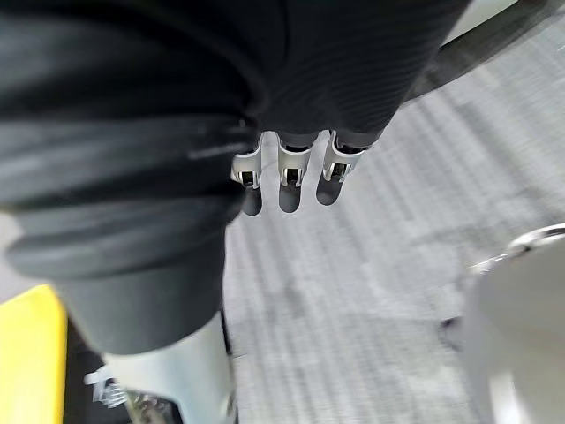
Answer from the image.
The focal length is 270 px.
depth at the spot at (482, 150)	0.525 meters
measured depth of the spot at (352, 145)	0.117 meters
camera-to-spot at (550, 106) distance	0.484 meters
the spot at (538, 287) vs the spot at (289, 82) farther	The spot at (538, 287)
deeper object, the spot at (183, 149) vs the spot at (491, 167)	The spot at (491, 167)
